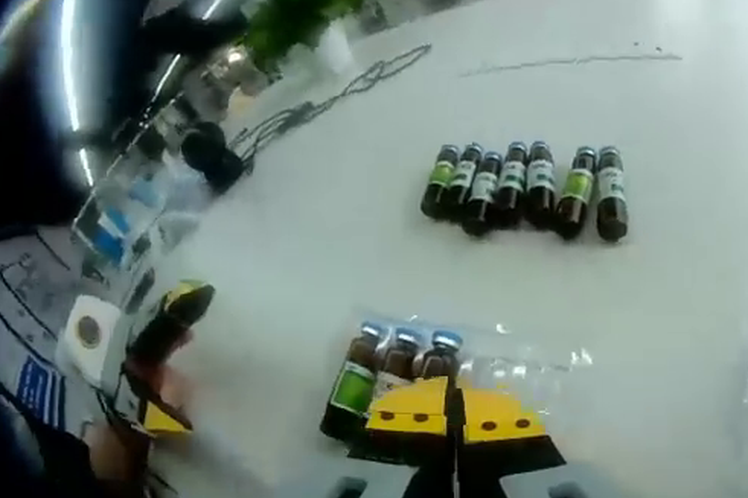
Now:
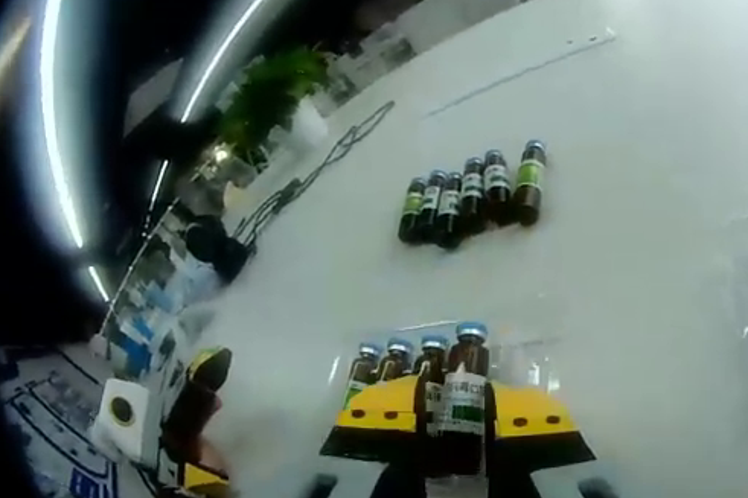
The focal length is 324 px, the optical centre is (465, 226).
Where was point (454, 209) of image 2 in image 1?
[490, 196]
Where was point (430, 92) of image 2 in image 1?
[471, 48]
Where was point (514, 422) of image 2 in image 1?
on the gripper
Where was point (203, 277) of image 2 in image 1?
[191, 184]
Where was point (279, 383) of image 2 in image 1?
[261, 329]
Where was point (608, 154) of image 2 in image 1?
[656, 187]
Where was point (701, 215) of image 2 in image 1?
[728, 283]
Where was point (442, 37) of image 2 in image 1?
out of view
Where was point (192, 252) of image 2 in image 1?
[185, 156]
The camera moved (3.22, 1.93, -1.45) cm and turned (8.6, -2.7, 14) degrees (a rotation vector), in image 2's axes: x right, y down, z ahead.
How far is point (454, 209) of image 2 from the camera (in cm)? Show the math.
Match in image 1: (490, 196)
Lens distortion: small
Without the rotation = (490, 196) rotated by (-8.6, 2.7, -14) degrees = (503, 237)
Disparity in x = 503 - 454 = 49 px
Pixels from centre = 503 - 465 = 38 px
Depth = (focal length × move right - pixels from centre × move ahead) / disparity = (324 × 3.22 - 38 × (-1.45)) / 49 = (1043.28 - (-55.1)) / 49 = 1098.38 / 49 = 22.4 cm
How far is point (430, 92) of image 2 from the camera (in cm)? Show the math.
Match in image 1: (471, 48)
Lens distortion: too large to triangulate
Depth ≈ 52.7 cm
